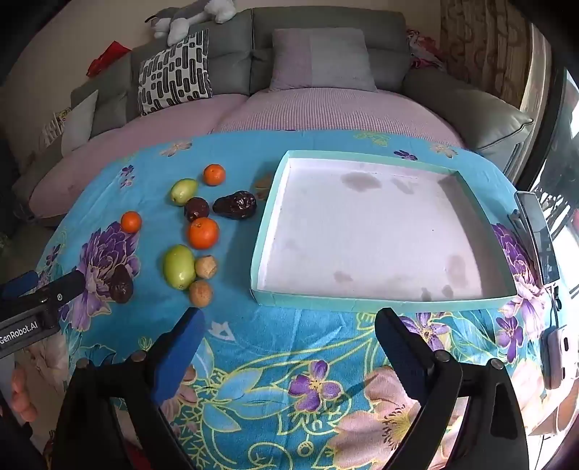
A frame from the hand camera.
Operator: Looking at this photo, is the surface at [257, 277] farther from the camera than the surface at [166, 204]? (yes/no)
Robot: no
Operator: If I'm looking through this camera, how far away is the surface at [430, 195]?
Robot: 28 centimeters
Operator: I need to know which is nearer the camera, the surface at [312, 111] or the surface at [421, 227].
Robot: the surface at [421, 227]
